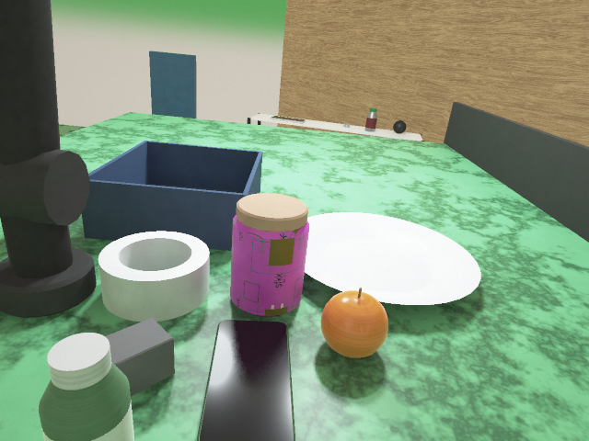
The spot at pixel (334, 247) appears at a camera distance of 59.1 cm.
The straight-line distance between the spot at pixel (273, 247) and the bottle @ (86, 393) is 21.1 cm.
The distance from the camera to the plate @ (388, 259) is 57.2 cm.
